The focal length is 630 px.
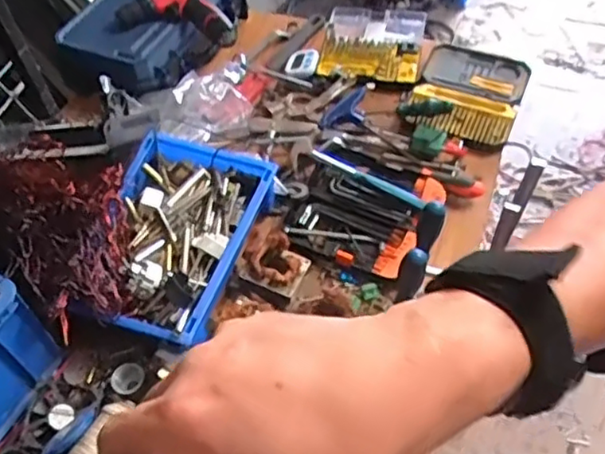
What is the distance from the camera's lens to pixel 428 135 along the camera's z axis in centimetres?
108.0

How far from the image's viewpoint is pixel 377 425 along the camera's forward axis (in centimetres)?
20.2

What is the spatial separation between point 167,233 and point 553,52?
2.230 metres

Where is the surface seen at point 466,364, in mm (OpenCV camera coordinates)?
(55, 46, 209)

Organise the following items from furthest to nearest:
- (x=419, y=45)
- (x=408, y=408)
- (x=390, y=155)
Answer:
(x=419, y=45) → (x=390, y=155) → (x=408, y=408)

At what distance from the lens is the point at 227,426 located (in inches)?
7.95

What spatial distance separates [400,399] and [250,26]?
125.4 cm

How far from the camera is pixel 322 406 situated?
0.664ft

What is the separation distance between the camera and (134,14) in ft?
3.819

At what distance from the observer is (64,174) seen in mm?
826

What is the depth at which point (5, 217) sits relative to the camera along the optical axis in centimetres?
78.6

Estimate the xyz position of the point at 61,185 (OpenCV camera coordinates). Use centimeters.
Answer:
(-31.6, -5.5, 82.4)

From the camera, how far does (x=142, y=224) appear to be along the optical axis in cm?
90.6

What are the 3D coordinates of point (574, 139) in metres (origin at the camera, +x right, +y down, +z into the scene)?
(0.967, -0.310, 2.231)

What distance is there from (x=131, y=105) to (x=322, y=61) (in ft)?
1.230

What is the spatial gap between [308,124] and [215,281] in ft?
1.262

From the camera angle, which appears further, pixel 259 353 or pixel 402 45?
pixel 402 45

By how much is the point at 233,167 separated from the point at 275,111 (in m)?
0.215

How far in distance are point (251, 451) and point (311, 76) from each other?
3.445 feet

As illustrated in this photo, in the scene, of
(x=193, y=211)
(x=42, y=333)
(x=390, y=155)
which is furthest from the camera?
(x=390, y=155)

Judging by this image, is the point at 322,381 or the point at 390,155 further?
the point at 390,155

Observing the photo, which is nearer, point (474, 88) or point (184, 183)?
point (184, 183)

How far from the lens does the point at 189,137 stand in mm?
1093
